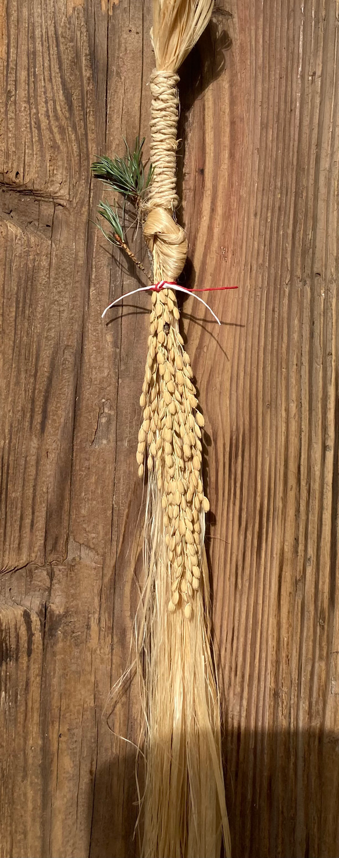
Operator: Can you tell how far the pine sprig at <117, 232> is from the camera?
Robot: Around 9.2 inches.
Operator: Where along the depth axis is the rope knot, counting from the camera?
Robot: Its depth is about 9.0 inches.
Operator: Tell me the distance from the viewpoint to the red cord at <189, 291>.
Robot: 9.2 inches.
